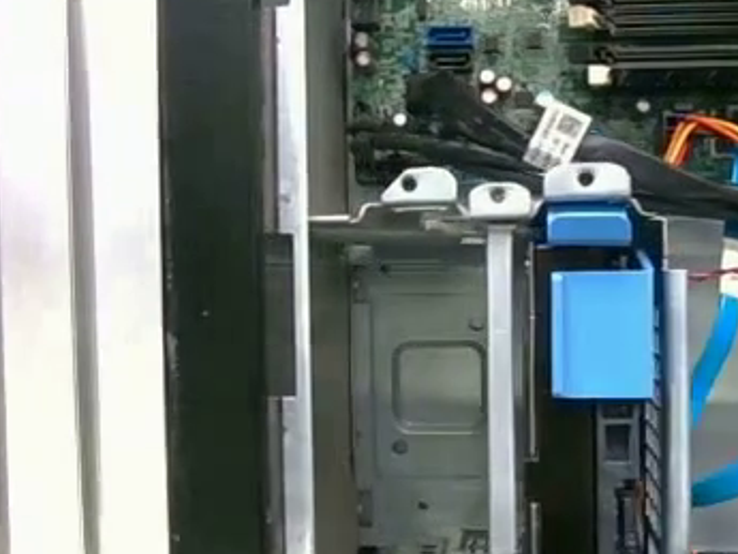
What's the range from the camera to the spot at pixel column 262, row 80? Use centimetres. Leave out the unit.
16.6
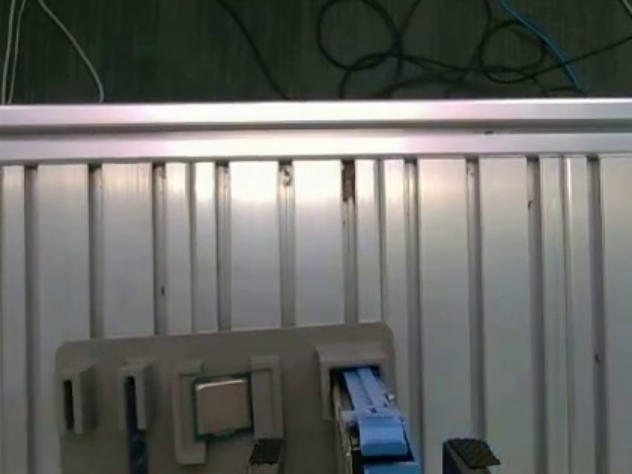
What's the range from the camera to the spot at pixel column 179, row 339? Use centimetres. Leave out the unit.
36.8
